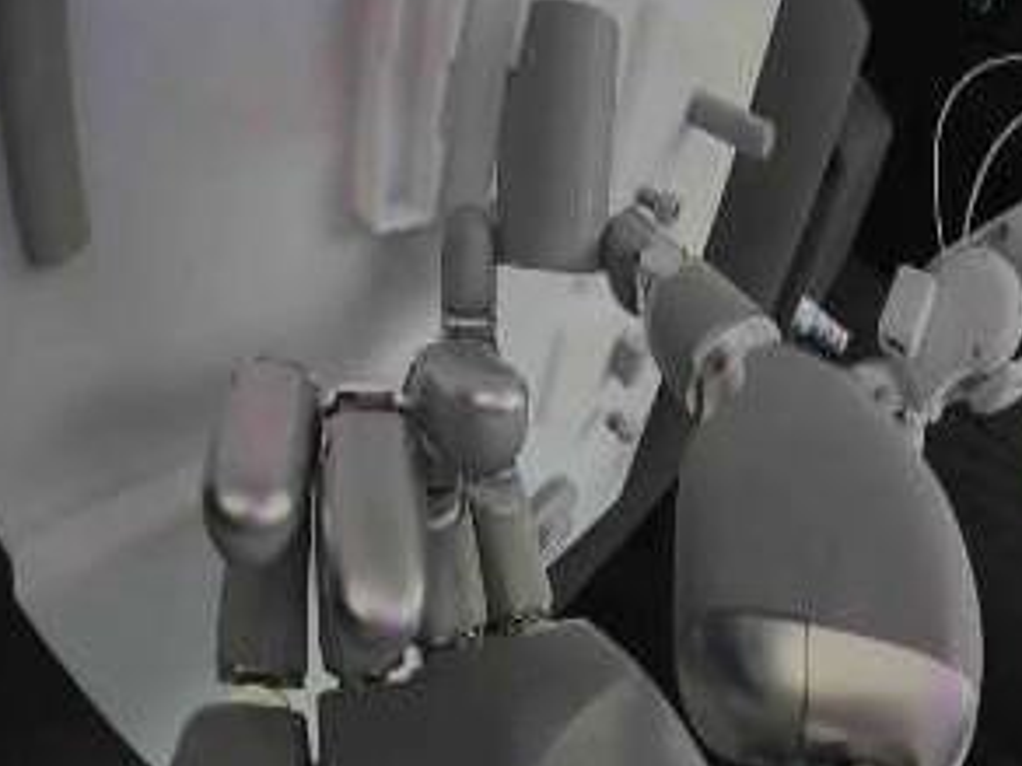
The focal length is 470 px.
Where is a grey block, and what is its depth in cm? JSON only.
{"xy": [558, 131], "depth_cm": 11.9}
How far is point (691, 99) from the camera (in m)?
0.22
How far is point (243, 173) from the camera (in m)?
0.09
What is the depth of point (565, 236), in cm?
12.7
